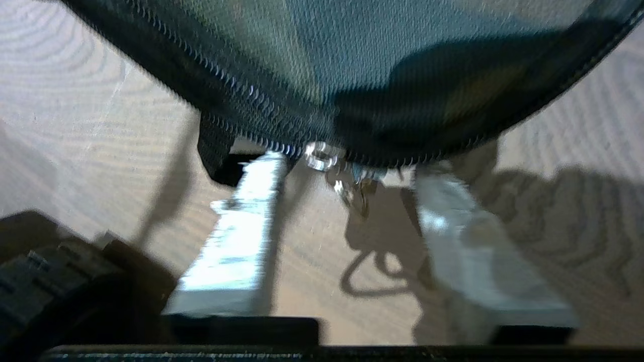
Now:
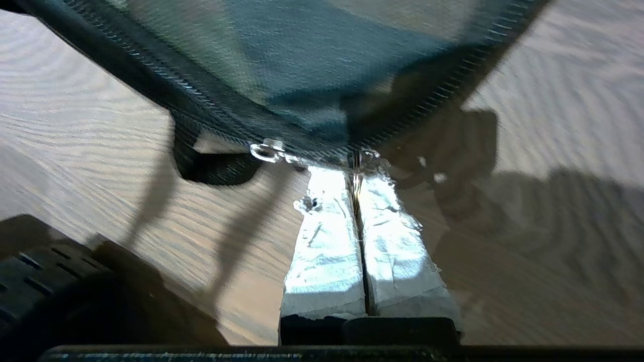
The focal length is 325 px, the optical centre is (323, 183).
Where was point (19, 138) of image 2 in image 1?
[27, 130]
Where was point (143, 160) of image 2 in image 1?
[157, 156]
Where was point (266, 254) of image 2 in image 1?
[287, 256]
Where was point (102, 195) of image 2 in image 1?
[114, 191]
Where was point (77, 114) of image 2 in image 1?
[88, 106]
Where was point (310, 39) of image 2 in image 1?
[386, 23]
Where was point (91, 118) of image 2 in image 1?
[103, 111]
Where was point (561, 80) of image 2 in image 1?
[613, 78]
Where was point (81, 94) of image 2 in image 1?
[93, 86]
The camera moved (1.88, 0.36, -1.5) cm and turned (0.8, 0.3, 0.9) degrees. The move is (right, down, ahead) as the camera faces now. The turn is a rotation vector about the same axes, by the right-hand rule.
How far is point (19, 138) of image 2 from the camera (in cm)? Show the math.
In image 1: (27, 130)
Lens distortion: small
Without the rotation = (27, 130) rotated by (-0.8, -0.3, -0.9) degrees = (24, 139)
Shift in x = 24 - 19 = 5 px, too small to triangulate
Depth ≈ 34.0 cm
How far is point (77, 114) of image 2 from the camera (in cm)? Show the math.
In image 1: (88, 106)
Lens distortion: small
Without the rotation = (88, 106) rotated by (-0.8, -0.3, -0.9) degrees = (85, 114)
Shift in x = 85 - 77 = 8 px, too small to triangulate
Depth ≈ 31.7 cm
